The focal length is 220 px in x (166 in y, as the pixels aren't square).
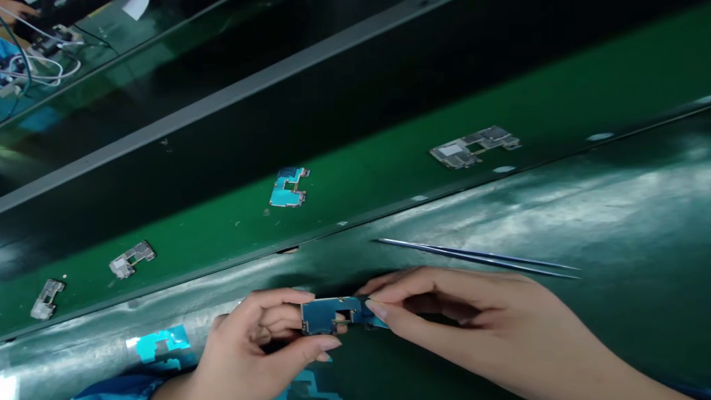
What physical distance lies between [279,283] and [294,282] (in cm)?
1.5

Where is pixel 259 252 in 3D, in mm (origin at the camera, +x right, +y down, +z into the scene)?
(-95, 76, 222)

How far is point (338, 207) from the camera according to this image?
0.861 ft

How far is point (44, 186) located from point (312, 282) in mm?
510

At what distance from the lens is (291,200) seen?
255 millimetres

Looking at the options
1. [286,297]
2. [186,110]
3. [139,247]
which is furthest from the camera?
[186,110]

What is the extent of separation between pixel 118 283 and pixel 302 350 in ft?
0.82

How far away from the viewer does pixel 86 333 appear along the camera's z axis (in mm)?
133

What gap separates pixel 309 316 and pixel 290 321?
26 mm

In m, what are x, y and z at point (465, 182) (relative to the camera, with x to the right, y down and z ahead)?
(0.096, -0.020, 0.295)

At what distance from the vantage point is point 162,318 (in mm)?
163

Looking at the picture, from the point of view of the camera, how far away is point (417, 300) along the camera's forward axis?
8.23 inches

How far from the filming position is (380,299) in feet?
0.60

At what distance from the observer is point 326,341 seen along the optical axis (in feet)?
0.53

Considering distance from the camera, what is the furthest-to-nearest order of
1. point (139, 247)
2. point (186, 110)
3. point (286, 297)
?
1. point (186, 110)
2. point (139, 247)
3. point (286, 297)

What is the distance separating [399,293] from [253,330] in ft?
0.36

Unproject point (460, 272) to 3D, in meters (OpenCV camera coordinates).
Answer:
(0.060, 0.062, 0.180)

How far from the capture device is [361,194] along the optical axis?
10.77 inches

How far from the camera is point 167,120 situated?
28.1 cm

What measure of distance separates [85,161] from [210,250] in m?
0.33

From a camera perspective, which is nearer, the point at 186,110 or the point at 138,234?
the point at 138,234

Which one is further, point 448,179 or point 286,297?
point 448,179
